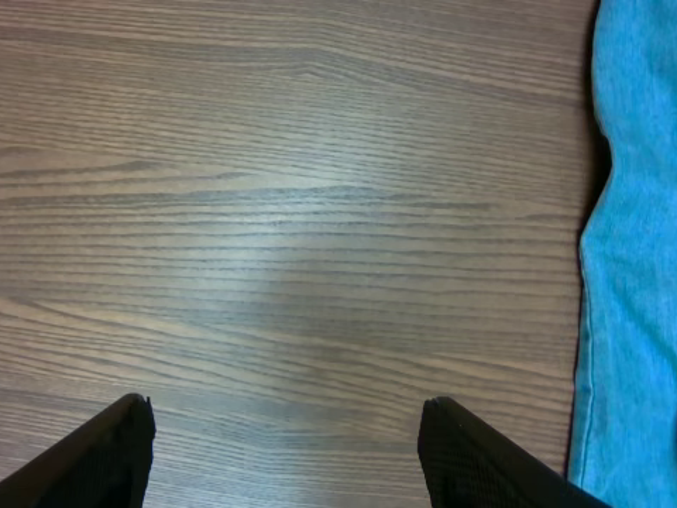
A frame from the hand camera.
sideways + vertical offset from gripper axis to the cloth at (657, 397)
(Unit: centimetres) It's 27.6 cm right and 16.7 cm down in the gripper's frame.
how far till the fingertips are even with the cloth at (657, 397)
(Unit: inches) Something like 7.6 in.
